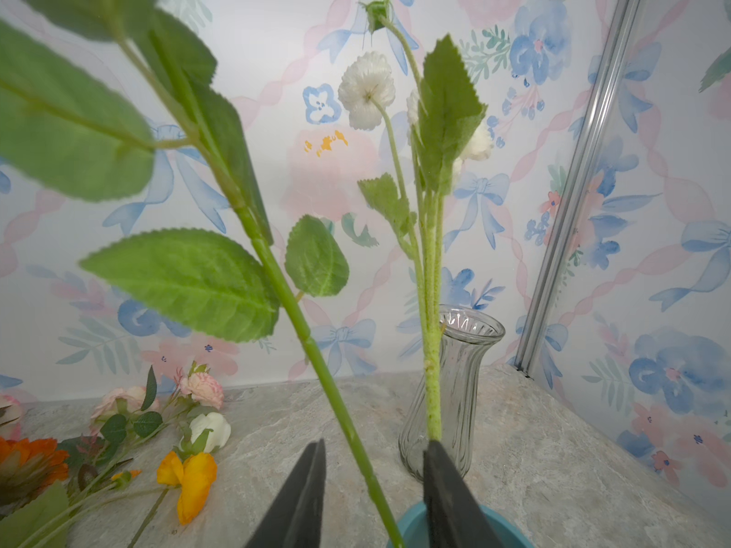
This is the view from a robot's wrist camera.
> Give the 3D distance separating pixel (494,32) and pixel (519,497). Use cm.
71.8 centimetres
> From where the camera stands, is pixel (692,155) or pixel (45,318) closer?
pixel (45,318)
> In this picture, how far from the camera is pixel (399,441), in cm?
46.3 centimetres
